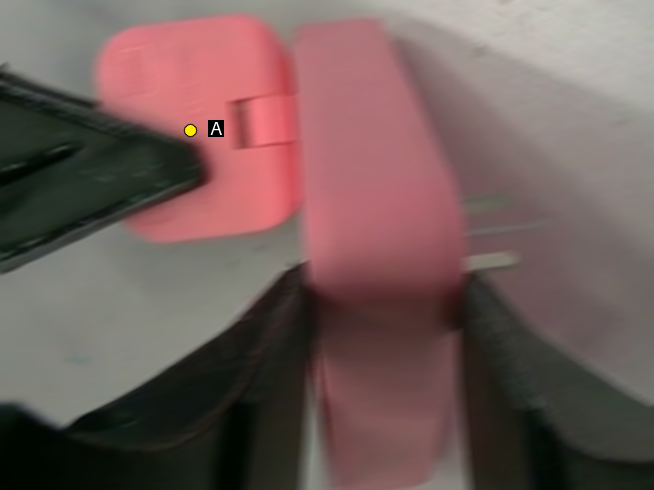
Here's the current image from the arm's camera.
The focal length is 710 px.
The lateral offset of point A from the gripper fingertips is 5.9 cm left.
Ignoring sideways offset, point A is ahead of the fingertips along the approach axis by 6.9 cm.
